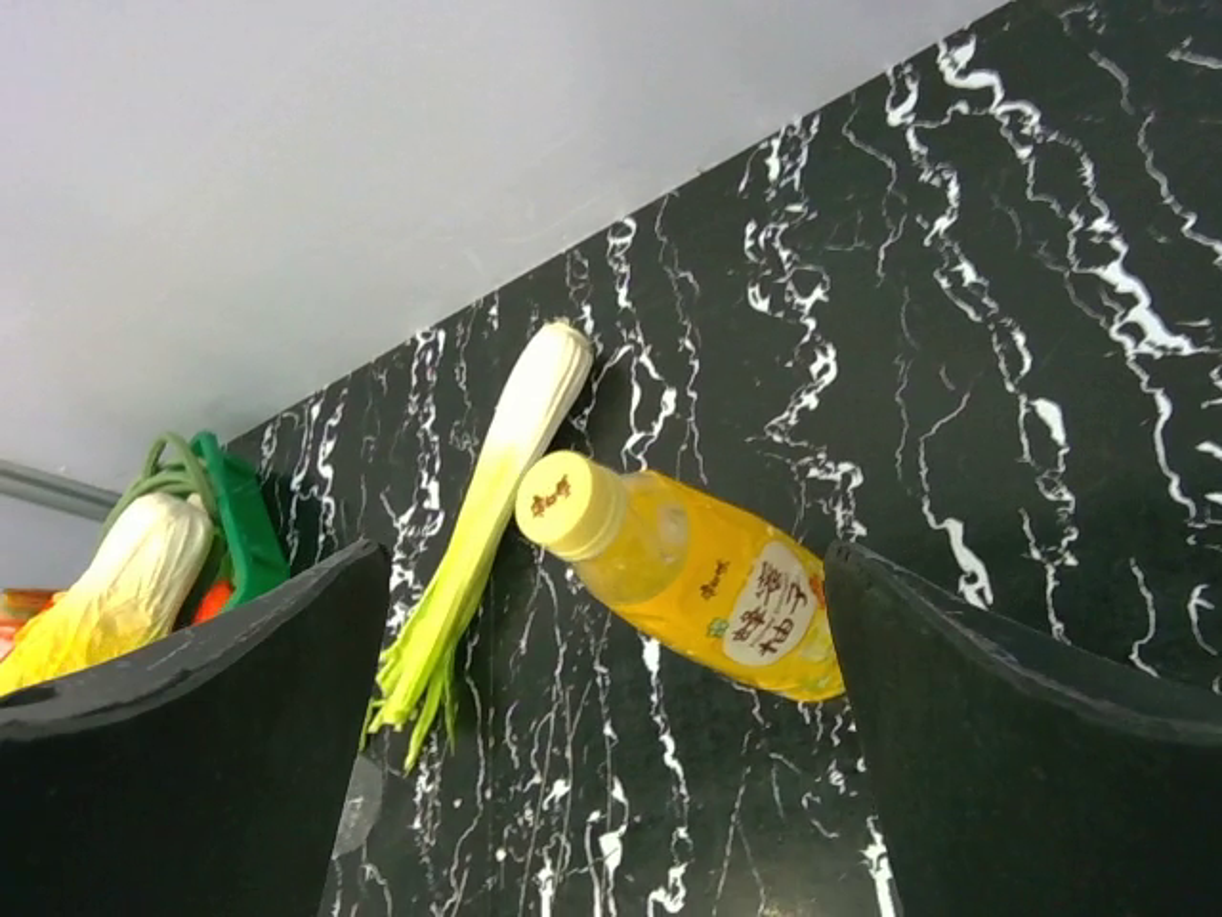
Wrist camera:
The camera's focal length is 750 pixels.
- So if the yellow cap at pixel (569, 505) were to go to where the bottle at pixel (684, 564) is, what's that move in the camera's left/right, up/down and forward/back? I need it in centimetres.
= right: 3.6, down: 2.1, forward: 2.9
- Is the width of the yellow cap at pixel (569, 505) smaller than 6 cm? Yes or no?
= Yes.
